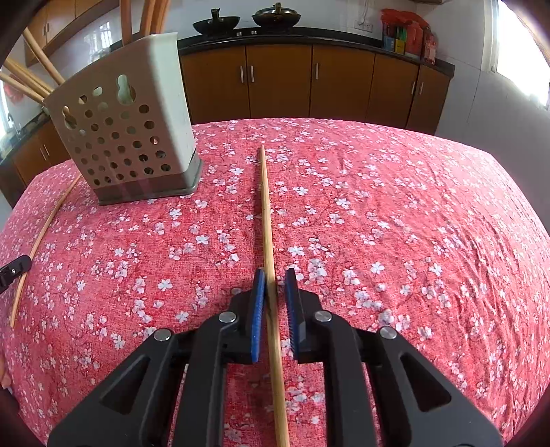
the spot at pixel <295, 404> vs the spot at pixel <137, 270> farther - The spot at pixel <137, 270>.
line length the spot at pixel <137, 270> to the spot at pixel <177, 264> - 1.3 inches.
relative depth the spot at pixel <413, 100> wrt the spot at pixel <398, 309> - 39.0 inches.
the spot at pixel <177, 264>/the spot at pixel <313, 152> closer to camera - The spot at pixel <177, 264>.
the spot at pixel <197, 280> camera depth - 5.0 inches.
